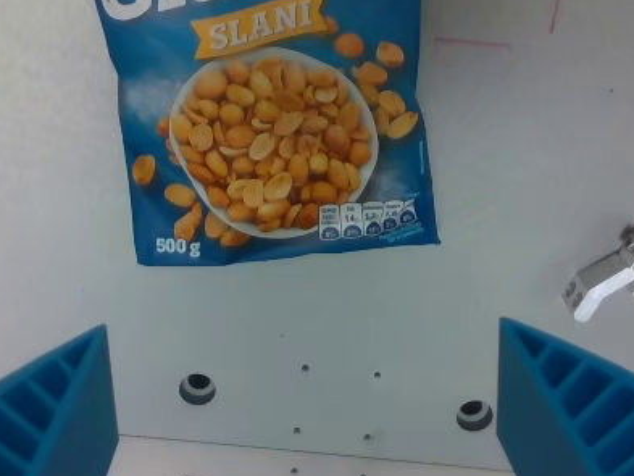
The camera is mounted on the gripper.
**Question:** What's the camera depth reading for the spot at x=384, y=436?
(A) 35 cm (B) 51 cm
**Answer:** B

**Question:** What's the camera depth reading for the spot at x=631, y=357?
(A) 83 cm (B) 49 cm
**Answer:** B

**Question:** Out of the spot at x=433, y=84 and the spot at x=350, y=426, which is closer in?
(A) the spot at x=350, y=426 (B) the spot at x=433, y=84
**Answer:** B

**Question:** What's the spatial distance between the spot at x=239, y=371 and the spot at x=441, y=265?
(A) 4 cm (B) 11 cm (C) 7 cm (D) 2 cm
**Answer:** B

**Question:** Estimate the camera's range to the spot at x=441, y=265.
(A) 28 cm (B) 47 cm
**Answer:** B

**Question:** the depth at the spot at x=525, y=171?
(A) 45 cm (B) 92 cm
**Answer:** A

